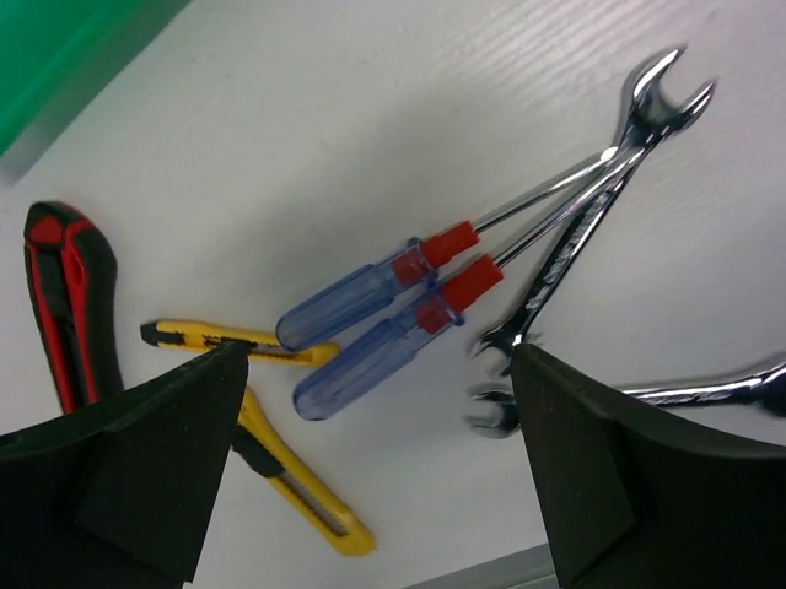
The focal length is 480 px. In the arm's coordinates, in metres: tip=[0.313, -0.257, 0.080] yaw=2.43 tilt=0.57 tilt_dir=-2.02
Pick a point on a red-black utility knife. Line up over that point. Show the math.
Red-black utility knife: pixel (66, 295)
Spot straight below the gripper: (407, 291)
Offset right in the image ≈ -0.168 m
Offset up in the image ≈ -0.007 m
Image right, in the arm's axes = (cos(yaw), sin(yaw)) = (cos(2.43), sin(2.43)) = (-0.757, 0.653)
Image up, in the arm's axes = (-sin(yaw), cos(yaw)) = (-0.653, -0.757)
Move = offset right × image right + offset up × image up = -0.168 × (-0.757, 0.653) + (-0.007) × (-0.653, -0.757) = (0.132, -0.104) m
Goal = tip + move = (0.313, -0.257) + (0.132, -0.104) = (0.445, -0.361) m
Length of the move = √(0.132² + (-0.104)²) = 0.168 m
Lined up already (within 0.02 m)? 0.168 ≥ 0.02, so no
